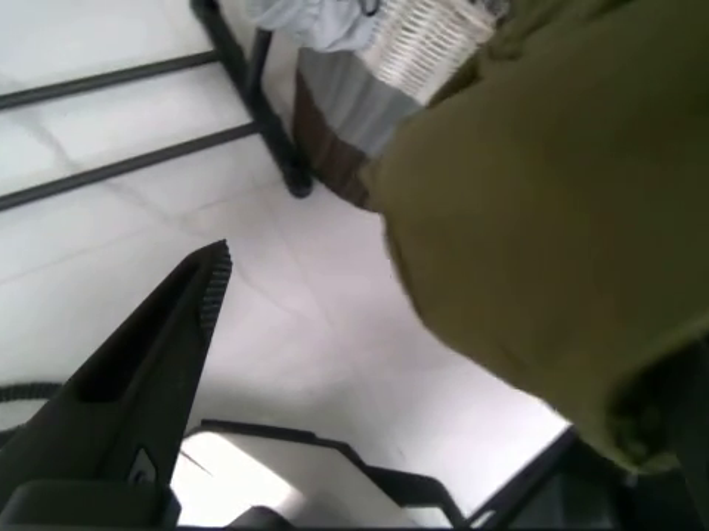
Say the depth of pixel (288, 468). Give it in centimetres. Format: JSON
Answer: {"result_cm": 48.4}
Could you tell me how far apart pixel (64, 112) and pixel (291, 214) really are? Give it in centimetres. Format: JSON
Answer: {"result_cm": 37.4}
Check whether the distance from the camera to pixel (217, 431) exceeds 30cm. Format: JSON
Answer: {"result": true}
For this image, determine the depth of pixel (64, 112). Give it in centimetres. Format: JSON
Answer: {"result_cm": 73.5}
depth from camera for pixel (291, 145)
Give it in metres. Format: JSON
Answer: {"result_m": 0.822}
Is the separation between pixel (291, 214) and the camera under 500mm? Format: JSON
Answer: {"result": false}
